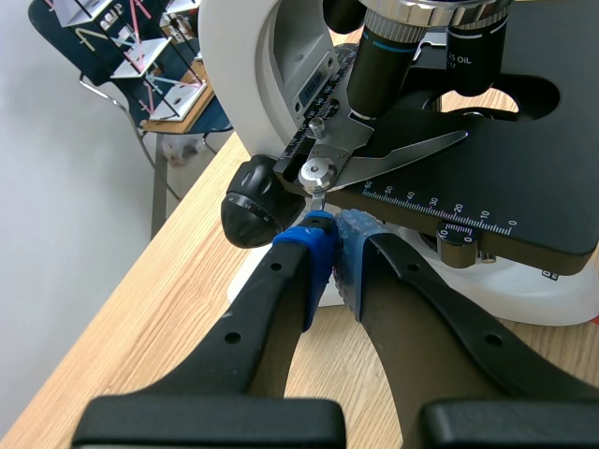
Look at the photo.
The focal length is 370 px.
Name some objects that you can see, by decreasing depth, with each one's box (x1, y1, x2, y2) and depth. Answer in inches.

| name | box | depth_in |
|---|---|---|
| white shelf model | [150, 82, 207, 122] | 44.1 |
| dark blue chair | [28, 0, 232, 167] | 42.1 |
| white shelf model | [110, 37, 170, 79] | 41.5 |
| wooden board | [143, 61, 214, 134] | 41.4 |

